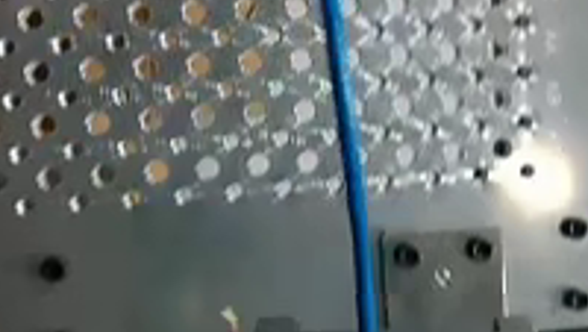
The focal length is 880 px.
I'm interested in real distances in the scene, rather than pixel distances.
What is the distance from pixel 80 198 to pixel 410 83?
0.14 meters

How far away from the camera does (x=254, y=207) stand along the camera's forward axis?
0.36m

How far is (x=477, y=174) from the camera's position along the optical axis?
362mm

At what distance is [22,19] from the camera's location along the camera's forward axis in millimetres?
354

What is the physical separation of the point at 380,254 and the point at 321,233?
0.03 meters

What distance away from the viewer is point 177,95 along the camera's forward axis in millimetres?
357

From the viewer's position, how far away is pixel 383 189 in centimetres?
36.0

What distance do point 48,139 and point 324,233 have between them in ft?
0.37

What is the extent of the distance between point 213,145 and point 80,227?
2.39 inches

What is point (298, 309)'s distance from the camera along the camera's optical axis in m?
0.36

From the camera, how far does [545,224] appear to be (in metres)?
0.36

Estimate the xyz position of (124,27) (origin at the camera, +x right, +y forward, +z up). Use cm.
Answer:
(-6.4, 35.5, 5.2)

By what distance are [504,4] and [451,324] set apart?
0.13 m

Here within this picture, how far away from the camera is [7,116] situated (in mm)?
354

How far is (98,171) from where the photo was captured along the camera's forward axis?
0.36m

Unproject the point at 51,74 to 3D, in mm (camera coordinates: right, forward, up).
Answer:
(-92, 355, 34)

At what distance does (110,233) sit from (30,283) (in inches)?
1.42

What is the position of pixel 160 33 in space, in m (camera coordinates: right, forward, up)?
(-0.051, 0.356, 0.050)
